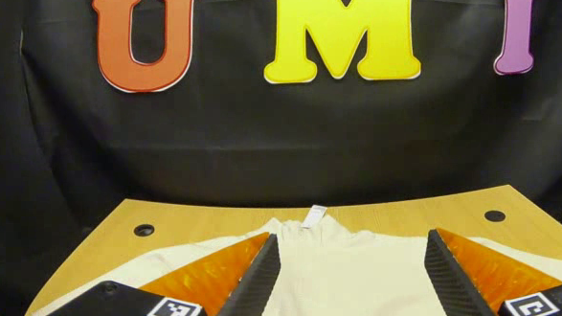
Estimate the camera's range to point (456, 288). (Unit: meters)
0.094
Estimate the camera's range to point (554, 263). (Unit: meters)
0.374
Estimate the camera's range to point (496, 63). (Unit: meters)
0.552
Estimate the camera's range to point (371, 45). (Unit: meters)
0.579
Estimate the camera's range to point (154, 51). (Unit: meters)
0.628
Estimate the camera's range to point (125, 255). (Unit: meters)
0.579
